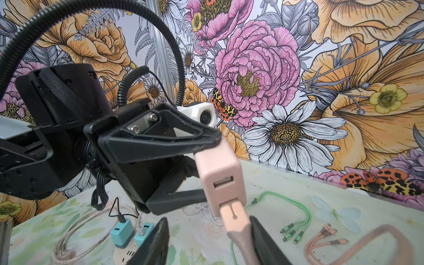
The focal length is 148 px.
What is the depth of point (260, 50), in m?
0.529
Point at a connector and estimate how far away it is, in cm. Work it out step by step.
Position in the image: (234, 218)
Endpoints: (231, 239), (251, 230)
Span in the image = √((251 − 231)² + (239 − 230)²) = 22 px
True span ≈ 1.2 cm
Distance = focal length × true span ÷ span in the image = 148 × 1.2 ÷ 22 = 8.1 cm
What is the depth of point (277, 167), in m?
0.615
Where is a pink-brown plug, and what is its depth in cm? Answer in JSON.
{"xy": [218, 174], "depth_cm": 8.8}
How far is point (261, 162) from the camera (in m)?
0.647
